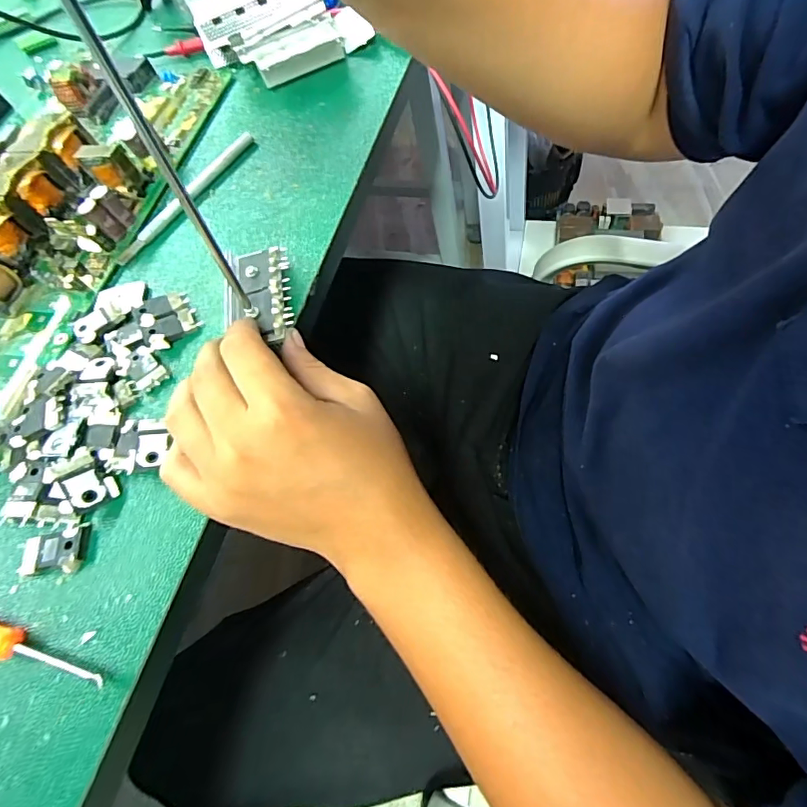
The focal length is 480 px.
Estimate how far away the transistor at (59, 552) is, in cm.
22.3
